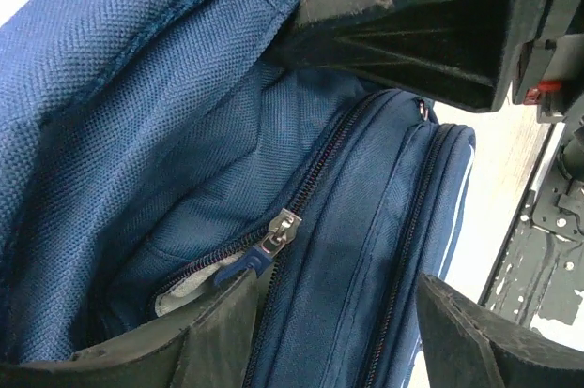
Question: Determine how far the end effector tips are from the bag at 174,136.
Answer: About 74 mm.

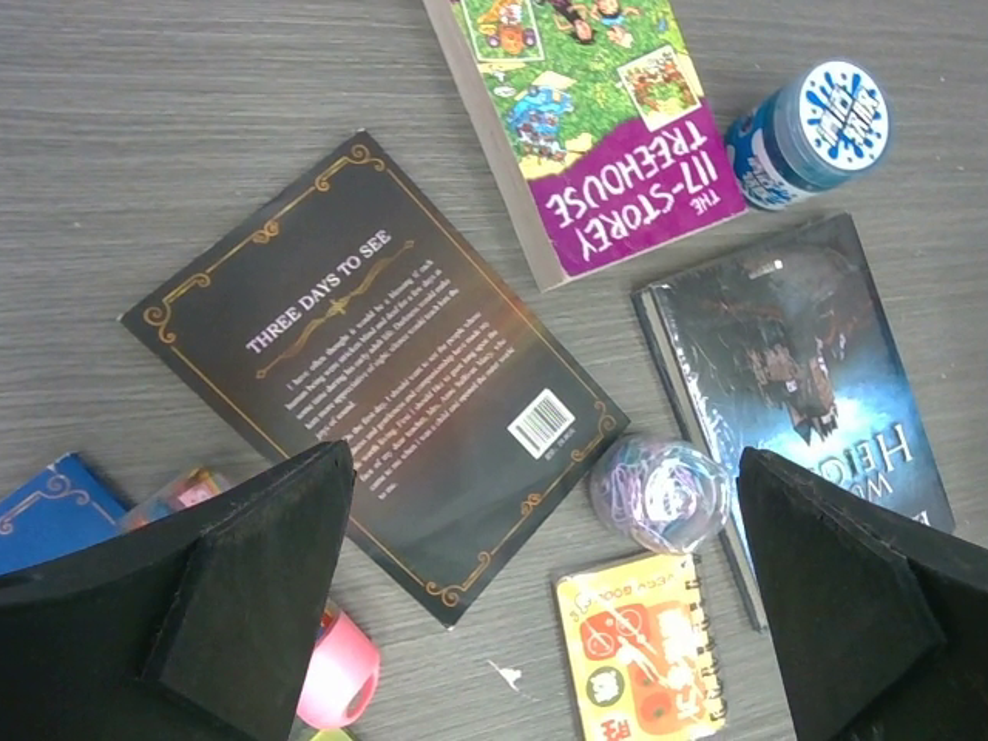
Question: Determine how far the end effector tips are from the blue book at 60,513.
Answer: About 254 mm.

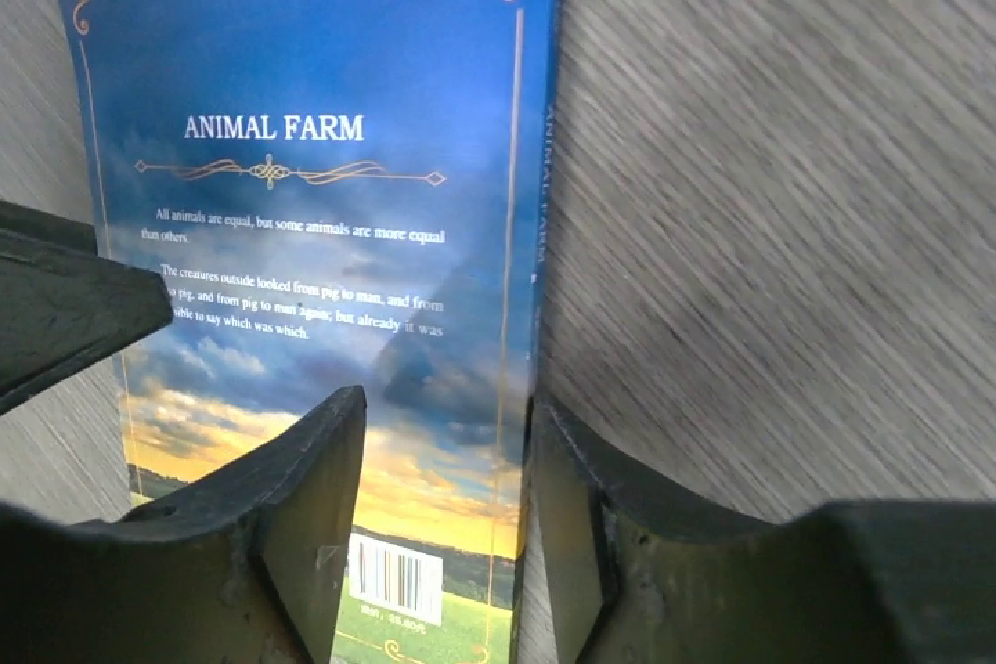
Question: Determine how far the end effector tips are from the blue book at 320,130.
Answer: About 74 mm.

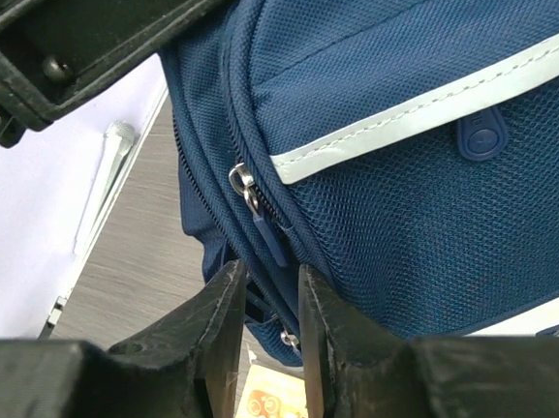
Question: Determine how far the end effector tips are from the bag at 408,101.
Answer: About 74 mm.

